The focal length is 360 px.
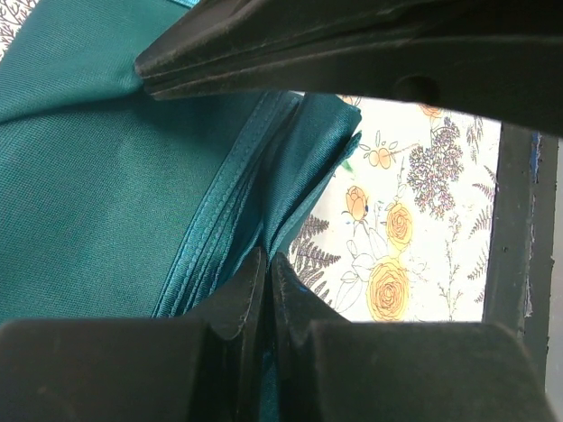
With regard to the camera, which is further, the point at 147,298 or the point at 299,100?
the point at 299,100

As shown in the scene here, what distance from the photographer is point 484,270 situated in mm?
279

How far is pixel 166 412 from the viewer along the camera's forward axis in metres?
0.03

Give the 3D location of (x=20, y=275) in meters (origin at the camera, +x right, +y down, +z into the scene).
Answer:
(-0.079, 0.020, 0.104)

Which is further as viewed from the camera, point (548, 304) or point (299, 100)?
point (548, 304)

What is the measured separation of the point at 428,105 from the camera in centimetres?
7.8

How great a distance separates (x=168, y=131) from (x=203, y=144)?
15mm

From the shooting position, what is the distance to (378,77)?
7.8 cm

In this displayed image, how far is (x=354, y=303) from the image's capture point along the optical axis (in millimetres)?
190

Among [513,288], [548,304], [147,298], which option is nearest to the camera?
[147,298]

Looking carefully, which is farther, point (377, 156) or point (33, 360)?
point (377, 156)

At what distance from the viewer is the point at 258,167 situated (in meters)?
0.15

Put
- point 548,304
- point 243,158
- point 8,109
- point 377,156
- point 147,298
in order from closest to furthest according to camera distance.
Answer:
point 8,109 < point 147,298 < point 243,158 < point 377,156 < point 548,304

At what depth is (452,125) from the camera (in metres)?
0.27

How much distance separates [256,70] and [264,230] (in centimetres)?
6.7

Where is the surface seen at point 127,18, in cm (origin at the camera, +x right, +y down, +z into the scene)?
(-5.4, -6.7, 12.2)

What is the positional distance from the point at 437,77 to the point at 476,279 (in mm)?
244

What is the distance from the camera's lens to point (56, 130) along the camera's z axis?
110mm

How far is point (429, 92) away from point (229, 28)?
0.05 metres

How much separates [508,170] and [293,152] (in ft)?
0.87

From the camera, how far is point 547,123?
66 mm

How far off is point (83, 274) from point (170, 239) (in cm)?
3.1

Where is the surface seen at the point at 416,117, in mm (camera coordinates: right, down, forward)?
(91, -63, 241)
